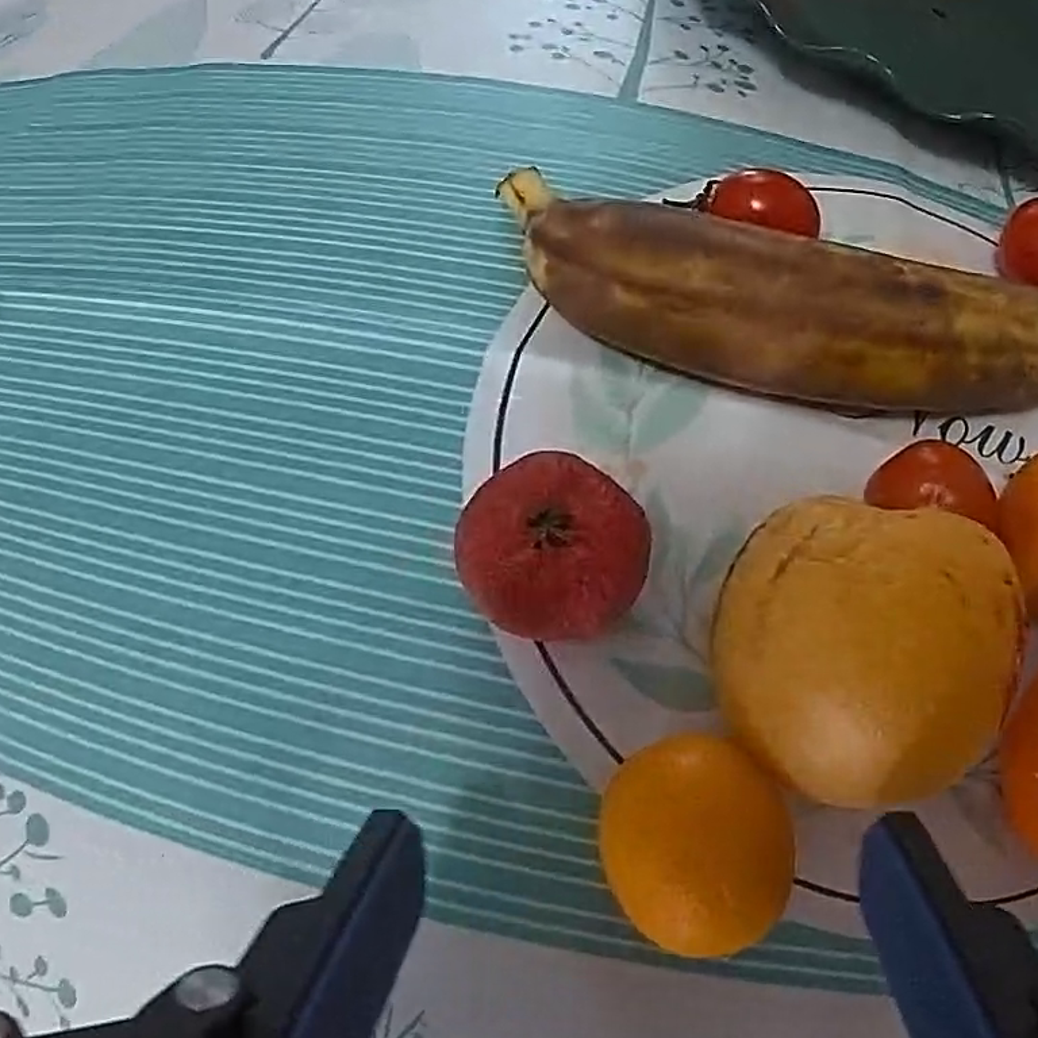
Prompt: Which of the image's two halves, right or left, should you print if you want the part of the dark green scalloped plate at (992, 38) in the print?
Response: right

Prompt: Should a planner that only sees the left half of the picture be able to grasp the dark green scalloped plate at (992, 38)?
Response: no

